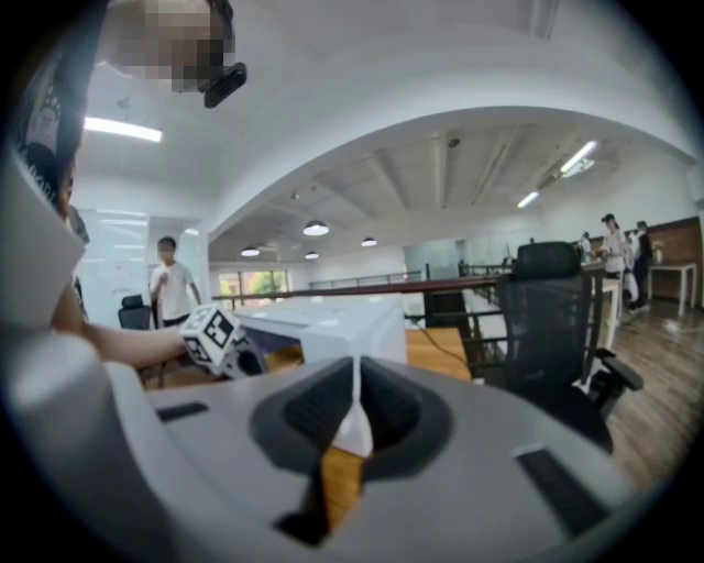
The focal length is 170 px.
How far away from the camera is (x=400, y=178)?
380.1 centimetres

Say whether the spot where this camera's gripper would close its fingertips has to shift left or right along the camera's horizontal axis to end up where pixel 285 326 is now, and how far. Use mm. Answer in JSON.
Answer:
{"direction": "left", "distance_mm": 123}

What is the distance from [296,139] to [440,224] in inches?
199.78

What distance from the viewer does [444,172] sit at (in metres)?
3.348

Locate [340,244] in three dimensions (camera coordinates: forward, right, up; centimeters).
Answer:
(624.8, -58.3, 119.3)

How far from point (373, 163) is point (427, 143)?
3.949 ft

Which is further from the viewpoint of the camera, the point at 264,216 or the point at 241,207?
the point at 264,216

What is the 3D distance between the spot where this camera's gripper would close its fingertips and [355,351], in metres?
0.107

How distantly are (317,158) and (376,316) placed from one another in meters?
1.481

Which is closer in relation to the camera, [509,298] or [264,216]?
[509,298]

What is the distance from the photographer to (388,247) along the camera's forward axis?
223.11 inches

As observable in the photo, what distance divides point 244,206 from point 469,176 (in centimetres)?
499.3

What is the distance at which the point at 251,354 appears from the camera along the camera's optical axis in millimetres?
298

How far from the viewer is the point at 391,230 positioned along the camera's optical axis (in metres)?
5.646

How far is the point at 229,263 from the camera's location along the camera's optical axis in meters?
4.634

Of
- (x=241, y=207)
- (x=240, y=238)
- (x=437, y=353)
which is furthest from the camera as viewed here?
(x=240, y=238)

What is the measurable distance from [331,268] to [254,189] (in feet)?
15.557

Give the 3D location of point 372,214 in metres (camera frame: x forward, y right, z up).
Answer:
(5.586, 0.580, 2.129)

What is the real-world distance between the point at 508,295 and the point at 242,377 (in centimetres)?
100.3

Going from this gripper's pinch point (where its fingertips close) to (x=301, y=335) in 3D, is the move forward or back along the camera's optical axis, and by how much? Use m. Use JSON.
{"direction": "forward", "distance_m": 0.129}

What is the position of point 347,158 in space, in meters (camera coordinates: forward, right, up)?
(1.266, -0.075, 1.015)

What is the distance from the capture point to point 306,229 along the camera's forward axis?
3.257 metres

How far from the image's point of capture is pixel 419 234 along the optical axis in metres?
5.326

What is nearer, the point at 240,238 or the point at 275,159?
the point at 275,159

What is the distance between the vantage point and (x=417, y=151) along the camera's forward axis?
9.421ft

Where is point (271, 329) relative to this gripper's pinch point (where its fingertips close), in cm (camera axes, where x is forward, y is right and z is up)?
(20.3, -16.6, -5.7)

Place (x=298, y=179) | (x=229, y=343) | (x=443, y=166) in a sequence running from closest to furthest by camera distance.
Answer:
1. (x=229, y=343)
2. (x=298, y=179)
3. (x=443, y=166)
